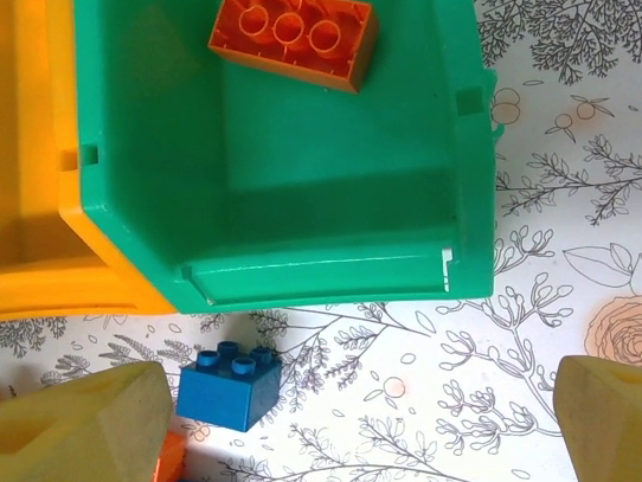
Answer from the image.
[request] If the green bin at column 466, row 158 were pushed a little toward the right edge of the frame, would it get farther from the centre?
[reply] Yes.
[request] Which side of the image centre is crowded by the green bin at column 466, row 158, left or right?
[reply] Right.
